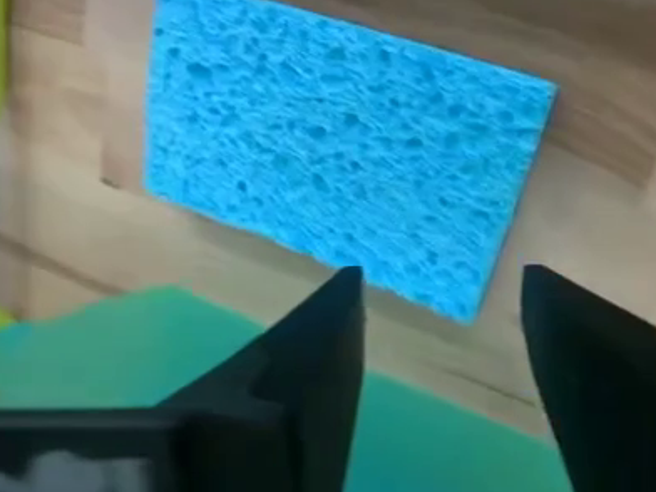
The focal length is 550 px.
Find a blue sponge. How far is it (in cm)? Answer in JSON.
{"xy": [342, 138], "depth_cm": 13.3}
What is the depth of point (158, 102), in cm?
14.8
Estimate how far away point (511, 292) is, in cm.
14.5
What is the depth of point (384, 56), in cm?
12.5
